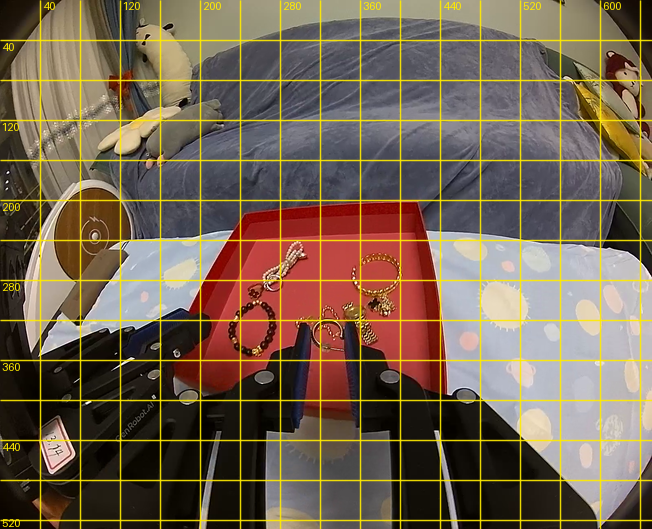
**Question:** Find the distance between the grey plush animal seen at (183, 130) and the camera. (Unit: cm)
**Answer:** 90.9

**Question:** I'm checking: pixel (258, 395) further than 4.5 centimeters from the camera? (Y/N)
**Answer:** Y

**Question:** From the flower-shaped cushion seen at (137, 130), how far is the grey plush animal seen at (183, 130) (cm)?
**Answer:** 31.4

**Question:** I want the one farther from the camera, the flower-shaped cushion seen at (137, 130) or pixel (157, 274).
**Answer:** flower-shaped cushion seen at (137, 130)

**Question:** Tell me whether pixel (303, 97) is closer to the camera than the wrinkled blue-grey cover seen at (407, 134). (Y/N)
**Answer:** N

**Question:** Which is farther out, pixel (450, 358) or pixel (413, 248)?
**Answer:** pixel (413, 248)

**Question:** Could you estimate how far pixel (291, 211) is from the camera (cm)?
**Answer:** 33.1

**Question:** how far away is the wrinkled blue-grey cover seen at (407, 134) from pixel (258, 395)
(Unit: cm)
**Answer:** 73.5

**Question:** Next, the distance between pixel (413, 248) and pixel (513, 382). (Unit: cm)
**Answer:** 19.8

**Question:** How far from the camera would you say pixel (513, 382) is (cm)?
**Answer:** 16.4

